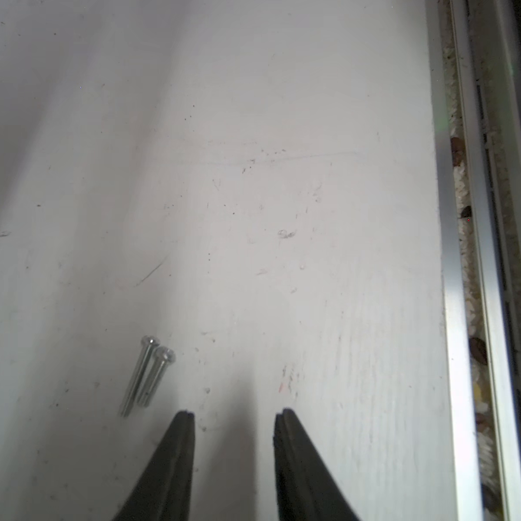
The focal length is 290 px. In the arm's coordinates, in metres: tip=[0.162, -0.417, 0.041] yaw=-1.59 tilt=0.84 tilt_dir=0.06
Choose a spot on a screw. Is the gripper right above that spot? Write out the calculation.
Screw: at (163, 355)
Going straight down, the gripper lands at: (242, 409)
Offset right in the picture ≈ -0.035 m
Offset up in the picture ≈ 0.021 m
Picture right, in the arm's axes = (cos(yaw), sin(yaw)) = (cos(-1.59), sin(-1.59)) = (-0.019, -1.000)
Picture up, in the arm's axes = (-sin(yaw), cos(yaw)) = (1.000, -0.019)
Move = offset right × picture right + offset up × picture up = -0.035 × (-0.019, -1.000) + 0.021 × (1.000, -0.019) = (0.022, 0.035) m
Target = tip + move = (0.162, -0.417) + (0.022, 0.035) = (0.184, -0.382) m
Length of the move = √(0.022² + 0.035²) = 0.041 m
Lined up (within 0.02 m)? 0.041 ≥ 0.02, so no
